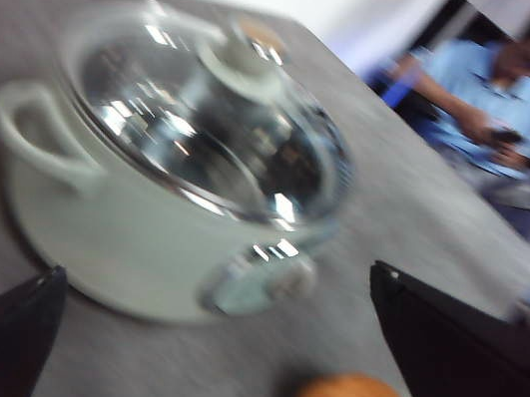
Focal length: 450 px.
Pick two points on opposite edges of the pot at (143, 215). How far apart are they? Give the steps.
Real span ~ 27.2 cm
Edge pixels: (5, 186), (338, 131)
Span in pixels = sqrt((338 - 5)**2 + (186 - 131)**2) = 338 px
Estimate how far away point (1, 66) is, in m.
0.466
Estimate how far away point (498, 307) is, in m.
0.605
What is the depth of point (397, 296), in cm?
11.5
